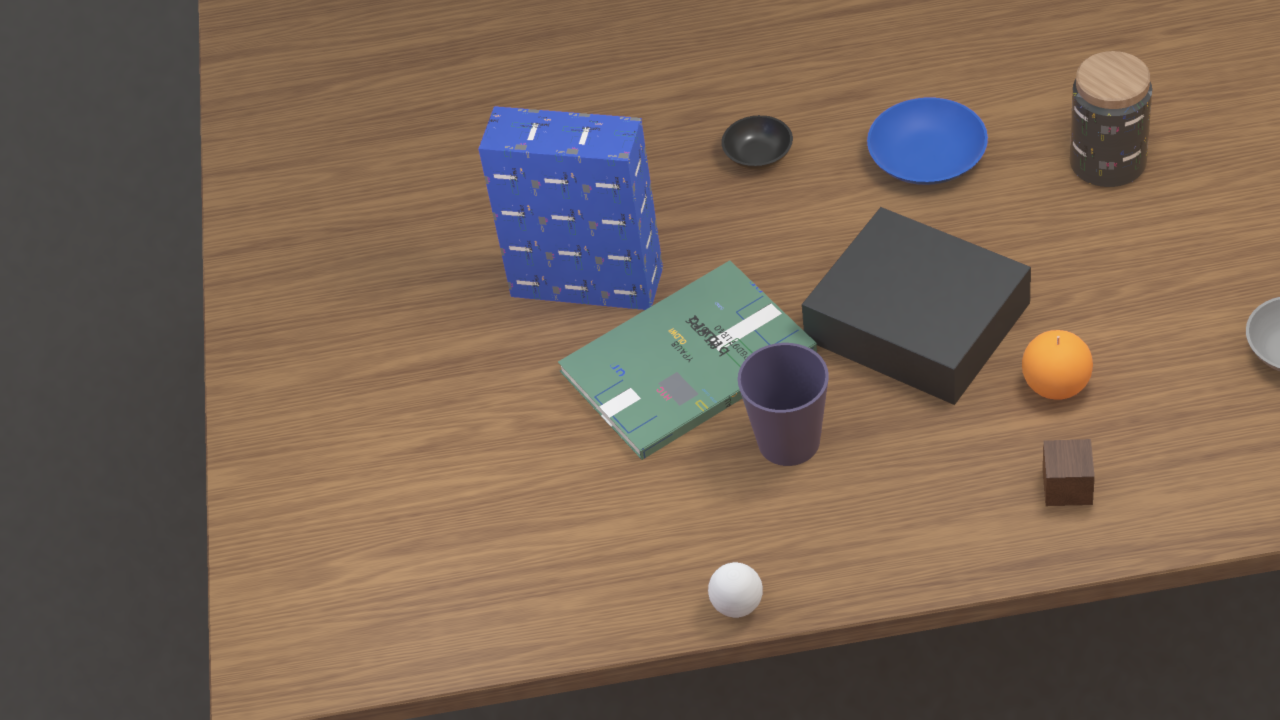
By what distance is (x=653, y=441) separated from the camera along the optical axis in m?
2.354

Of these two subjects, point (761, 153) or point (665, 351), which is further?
point (761, 153)

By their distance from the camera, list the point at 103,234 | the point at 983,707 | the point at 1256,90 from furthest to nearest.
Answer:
the point at 103,234, the point at 983,707, the point at 1256,90

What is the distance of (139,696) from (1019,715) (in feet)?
3.611

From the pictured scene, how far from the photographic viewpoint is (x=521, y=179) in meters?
2.374

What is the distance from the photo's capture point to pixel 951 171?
2563 mm

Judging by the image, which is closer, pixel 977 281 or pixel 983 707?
pixel 977 281

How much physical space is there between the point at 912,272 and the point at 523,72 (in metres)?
0.579

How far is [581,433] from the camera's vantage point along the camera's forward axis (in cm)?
239.0

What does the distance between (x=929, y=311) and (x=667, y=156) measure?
0.403 m

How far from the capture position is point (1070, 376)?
90.98 inches

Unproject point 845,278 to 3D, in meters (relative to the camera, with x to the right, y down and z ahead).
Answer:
(0.206, -0.082, 2.411)

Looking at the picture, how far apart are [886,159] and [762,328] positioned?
272mm

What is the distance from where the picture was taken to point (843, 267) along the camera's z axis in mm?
2421

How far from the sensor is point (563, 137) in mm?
2350

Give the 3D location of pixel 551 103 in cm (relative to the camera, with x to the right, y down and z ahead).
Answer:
(-9.9, -28.8, 270.4)

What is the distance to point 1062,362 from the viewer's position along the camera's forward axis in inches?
90.90
